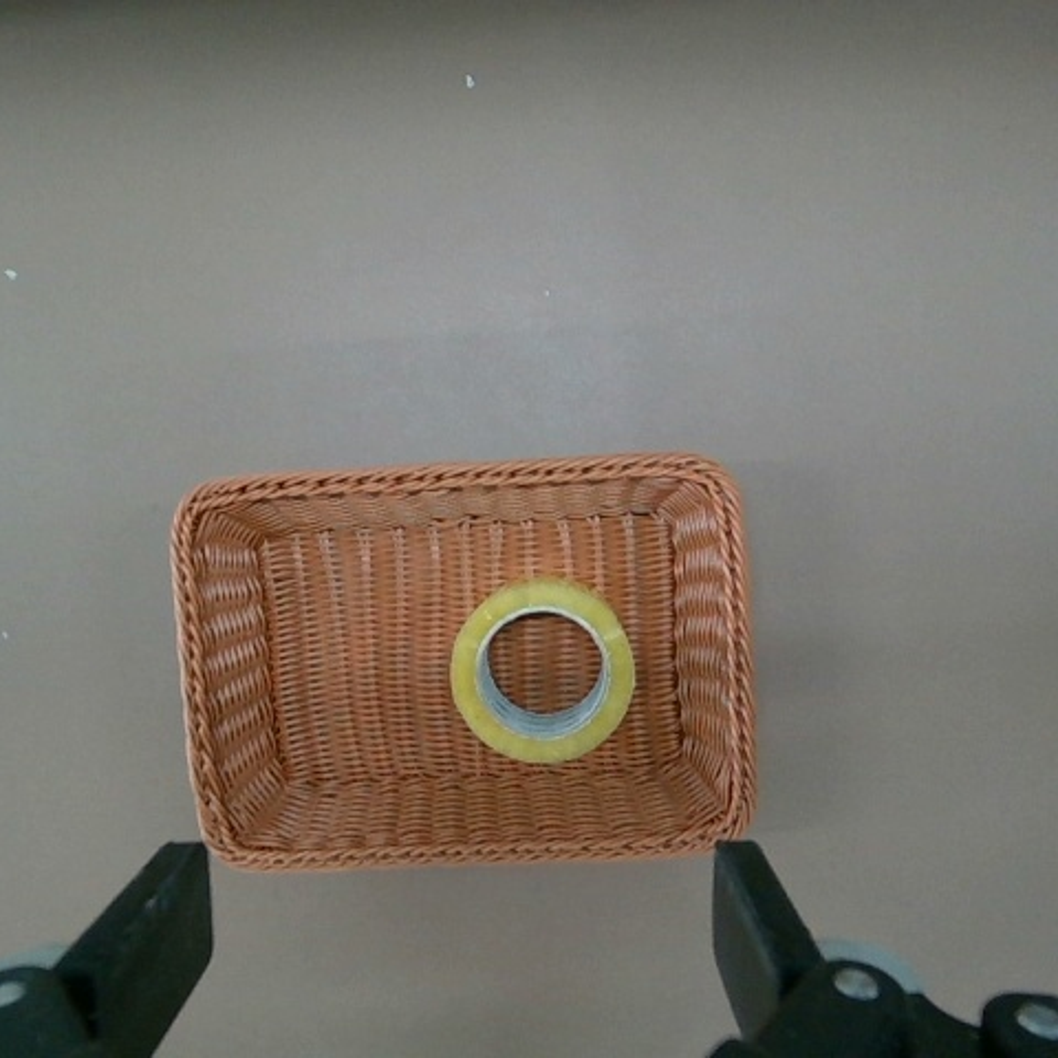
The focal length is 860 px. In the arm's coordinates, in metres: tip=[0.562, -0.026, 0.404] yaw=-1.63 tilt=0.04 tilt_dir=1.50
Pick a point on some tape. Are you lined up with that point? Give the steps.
Tape: pixel (527, 737)
Going straight down, the gripper lands at: (524, 589)
Error right in the image ≈ 0.001 m
Error up in the image ≈ -0.088 m
Image right, in the arm's axes = (cos(yaw), sin(yaw)) = (cos(-1.63), sin(-1.63)) = (-0.059, -0.998)
Image up, in the arm's axes = (-sin(yaw), cos(yaw)) = (0.998, -0.059)
Move = error right × image right + error up × image up = 0.001 × (-0.059, -0.998) + (-0.088) × (0.998, -0.059) = (-0.088, 0.004) m
Goal = tip + move = (0.562, -0.026) + (-0.088, 0.004) = (0.474, -0.022) m
Distance to move = √((-0.088)² + 0.004²) = 0.088 m
Lined up (within 0.02 m)? 0.088 ≥ 0.02, so no
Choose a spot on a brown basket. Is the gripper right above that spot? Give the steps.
Brown basket: pixel (327, 589)
Going straight down, the gripper lands at: (524, 589)
Error right in the image ≈ -0.132 m
Error up in the image ≈ -0.004 m
Image right, in the arm's axes = (cos(yaw), sin(yaw)) = (cos(-1.63), sin(-1.63)) = (-0.059, -0.998)
Image up, in the arm's axes = (-sin(yaw), cos(yaw)) = (0.998, -0.059)
Move = error right × image right + error up × image up = -0.132 × (-0.059, -0.998) + (-0.004) × (0.998, -0.059) = (0.004, 0.132) m
Goal = tip + move = (0.562, -0.026) + (0.004, 0.132) = (0.566, 0.106) m
Distance to move = √(0.004² + 0.132²) = 0.132 m
Lined up (within 0.02 m)? 0.132 ≥ 0.02, so no
